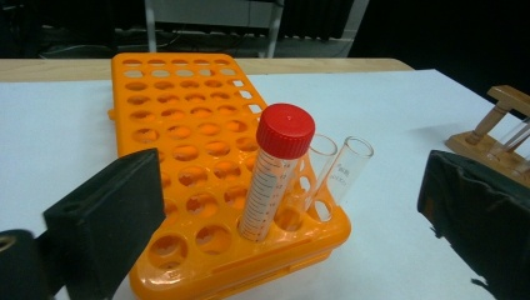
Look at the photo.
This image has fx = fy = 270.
In terms of width, is the red cap @ [285, 128] smaller than 45 mm?
Answer:
Yes.
If a person carried the orange perforated rack @ [190, 104] to the red cap @ [285, 128], would they be moving it farther from the camera or closer to the camera?
Answer:
closer
Relative position in the image: is the red cap @ [285, 128] right or left of the orange perforated rack @ [190, 104]?
Answer:
right
